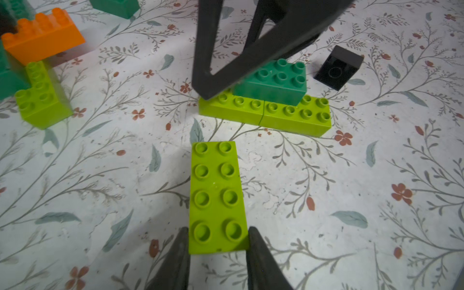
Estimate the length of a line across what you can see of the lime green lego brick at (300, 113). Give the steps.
Actual size: about 6.1 cm
Opposite edges: (264, 107), (330, 119)
Apparent size = sqrt((330 - 264)^2 + (119 - 107)^2) = 67 px
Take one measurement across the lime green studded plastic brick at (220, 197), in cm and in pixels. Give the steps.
Actual size: about 3.1 cm
Opposite edges: (190, 198), (242, 197)
Apparent size = sqrt((242 - 190)^2 + (198 - 197)^2) = 52 px
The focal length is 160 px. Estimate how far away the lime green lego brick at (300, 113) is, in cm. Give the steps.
Distance from the camera = focal length * actual size / apparent size = 160 * 6.1 / 67 = 14.6 cm
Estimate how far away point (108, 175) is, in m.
0.14
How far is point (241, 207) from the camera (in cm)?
9.2
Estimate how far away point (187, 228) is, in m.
0.09
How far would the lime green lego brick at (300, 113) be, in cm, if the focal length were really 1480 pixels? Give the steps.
Distance from the camera = focal length * actual size / apparent size = 1480 * 6.1 / 67 = 134.7 cm
